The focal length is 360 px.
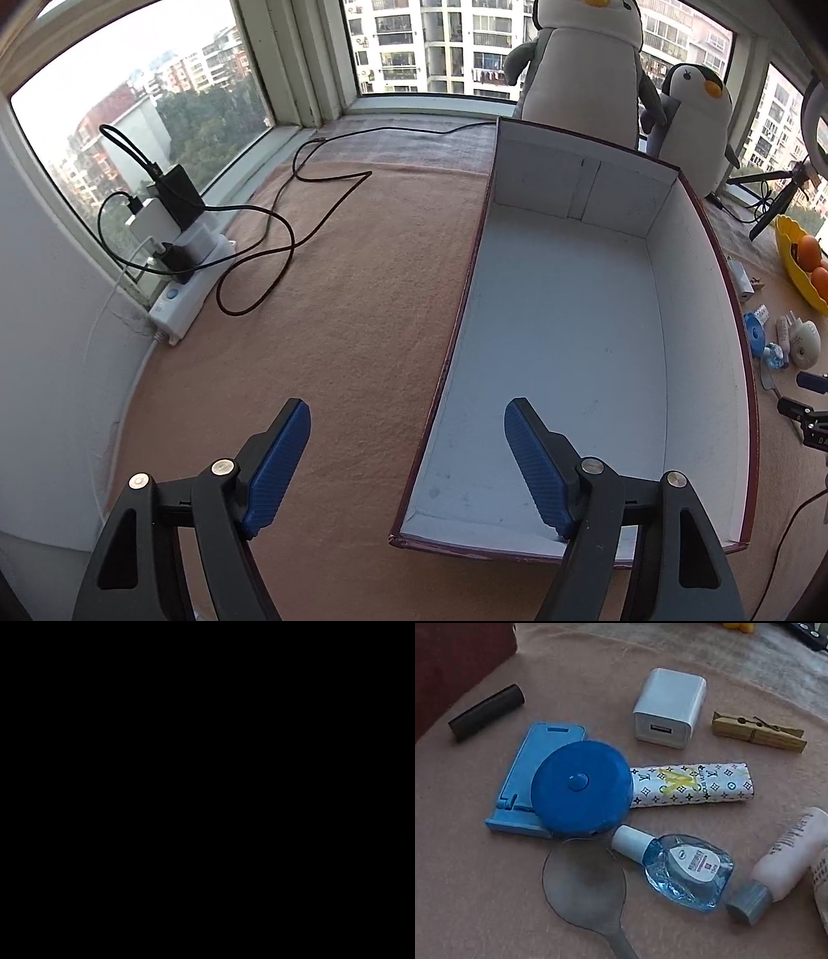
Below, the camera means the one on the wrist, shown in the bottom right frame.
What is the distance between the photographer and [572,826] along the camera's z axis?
16.2cm

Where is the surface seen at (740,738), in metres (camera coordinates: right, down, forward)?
(0.073, -0.035, 0.215)

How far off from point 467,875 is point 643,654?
0.209 meters

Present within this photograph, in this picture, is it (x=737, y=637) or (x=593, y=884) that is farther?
(x=737, y=637)

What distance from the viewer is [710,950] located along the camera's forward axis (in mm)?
142

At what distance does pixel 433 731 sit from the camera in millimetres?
234

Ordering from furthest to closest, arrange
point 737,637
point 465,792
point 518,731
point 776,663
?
point 737,637, point 776,663, point 518,731, point 465,792

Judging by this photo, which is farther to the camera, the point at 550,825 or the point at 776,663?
the point at 776,663

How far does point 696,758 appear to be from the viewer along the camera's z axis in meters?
0.207

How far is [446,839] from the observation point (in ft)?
0.593

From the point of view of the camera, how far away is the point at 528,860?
0.171 meters

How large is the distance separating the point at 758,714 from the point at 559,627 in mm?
198

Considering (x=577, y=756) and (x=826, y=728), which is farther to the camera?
(x=826, y=728)

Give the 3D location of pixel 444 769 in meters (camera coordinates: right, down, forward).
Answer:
(-0.113, -0.019, 0.211)

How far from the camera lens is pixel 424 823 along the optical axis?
7.39 inches

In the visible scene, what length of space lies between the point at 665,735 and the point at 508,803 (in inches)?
3.78

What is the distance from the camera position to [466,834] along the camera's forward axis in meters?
0.182

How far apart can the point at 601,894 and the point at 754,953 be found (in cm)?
7.5

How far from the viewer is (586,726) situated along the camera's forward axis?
225 millimetres

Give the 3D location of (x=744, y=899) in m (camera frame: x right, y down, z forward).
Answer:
(0.053, 0.045, 0.141)

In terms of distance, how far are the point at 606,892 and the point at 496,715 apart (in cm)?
14.3

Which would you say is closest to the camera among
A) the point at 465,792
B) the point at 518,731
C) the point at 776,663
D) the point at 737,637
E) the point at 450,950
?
the point at 450,950

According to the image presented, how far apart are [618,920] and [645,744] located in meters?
0.107
